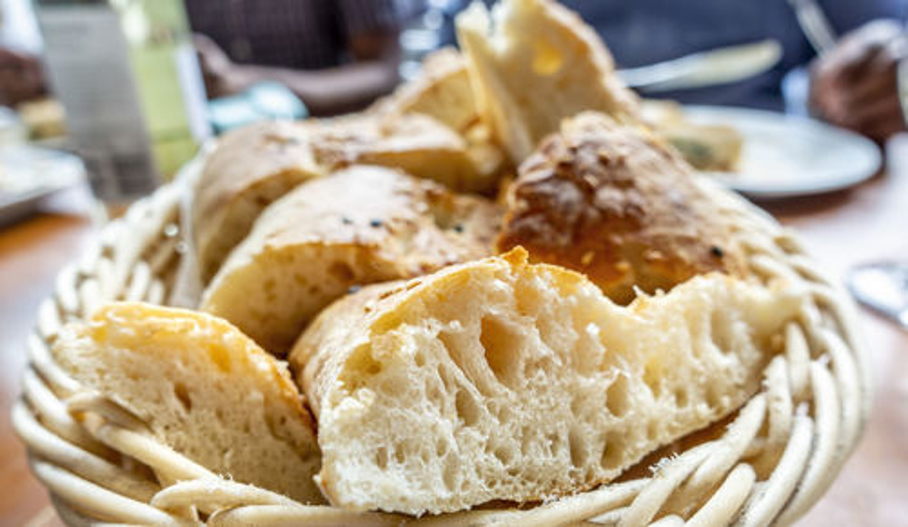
what is distance of the white plate at (790, 153) to the camera
Report lengths in cm.
About 65.2 centimeters from the camera.

